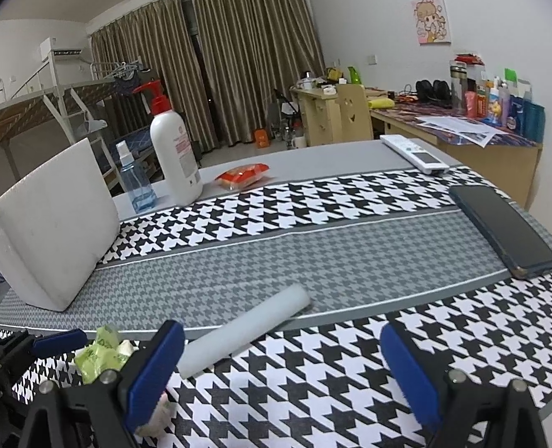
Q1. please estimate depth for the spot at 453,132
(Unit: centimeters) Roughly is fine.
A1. about 52 centimeters

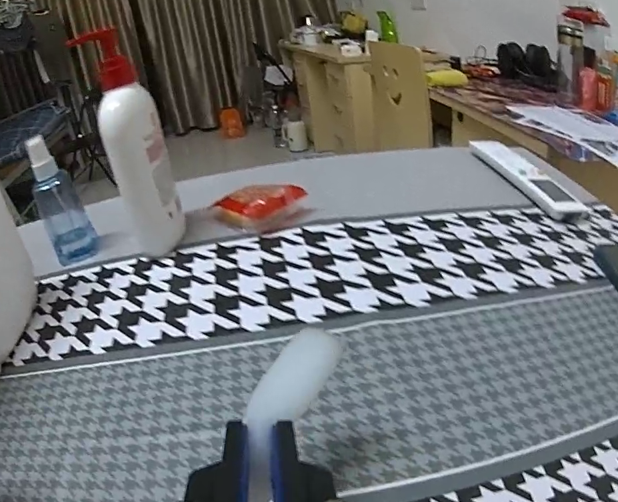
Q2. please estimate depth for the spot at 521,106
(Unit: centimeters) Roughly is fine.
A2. about 76 centimeters

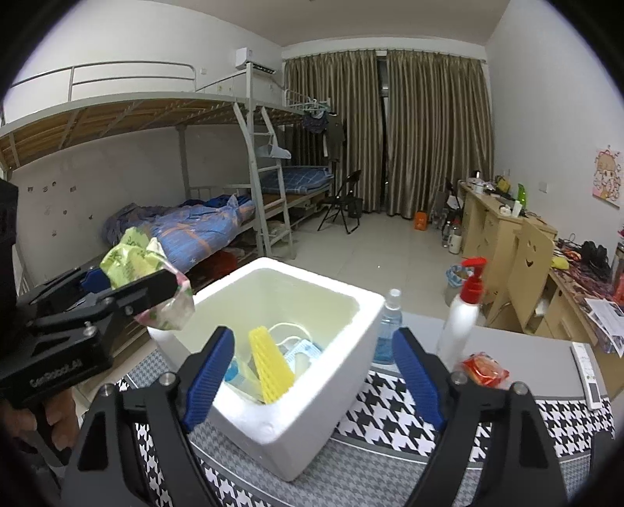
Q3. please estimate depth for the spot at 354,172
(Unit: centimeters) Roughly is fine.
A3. about 264 centimeters

